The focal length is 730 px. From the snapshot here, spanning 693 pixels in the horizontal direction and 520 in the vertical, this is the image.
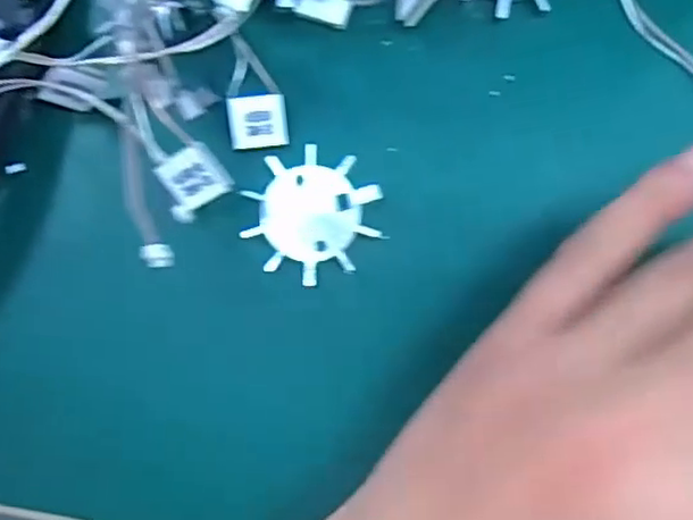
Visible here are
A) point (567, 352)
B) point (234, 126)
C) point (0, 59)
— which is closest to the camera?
point (567, 352)

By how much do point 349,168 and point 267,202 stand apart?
2.7 centimetres

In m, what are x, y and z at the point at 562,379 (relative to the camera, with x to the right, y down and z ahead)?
(0.046, 0.025, 0.155)

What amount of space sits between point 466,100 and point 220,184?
0.080 m

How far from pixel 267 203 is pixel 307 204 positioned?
0.040ft

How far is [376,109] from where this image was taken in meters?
0.227

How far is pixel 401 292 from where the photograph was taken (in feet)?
0.728

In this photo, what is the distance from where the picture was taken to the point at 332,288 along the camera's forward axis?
0.219 meters

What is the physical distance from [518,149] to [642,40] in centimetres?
4.9

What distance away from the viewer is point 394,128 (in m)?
0.226

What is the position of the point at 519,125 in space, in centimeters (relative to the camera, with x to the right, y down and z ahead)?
(5.3, -4.1, 22.6)

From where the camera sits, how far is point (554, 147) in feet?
0.738

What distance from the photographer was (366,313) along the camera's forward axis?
0.220 metres

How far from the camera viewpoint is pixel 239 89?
0.223 meters

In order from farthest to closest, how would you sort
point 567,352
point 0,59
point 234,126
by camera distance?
point 234,126
point 0,59
point 567,352

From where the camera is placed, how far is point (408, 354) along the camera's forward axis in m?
0.222

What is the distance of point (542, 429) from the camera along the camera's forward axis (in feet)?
0.491

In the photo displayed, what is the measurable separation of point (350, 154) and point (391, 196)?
18mm

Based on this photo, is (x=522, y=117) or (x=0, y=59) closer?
(x=0, y=59)

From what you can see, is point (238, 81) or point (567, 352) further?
point (238, 81)

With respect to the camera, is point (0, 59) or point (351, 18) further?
point (351, 18)

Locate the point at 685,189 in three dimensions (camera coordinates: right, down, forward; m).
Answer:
(0.081, -0.017, 0.176)

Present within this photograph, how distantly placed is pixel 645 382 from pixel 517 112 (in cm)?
10.8
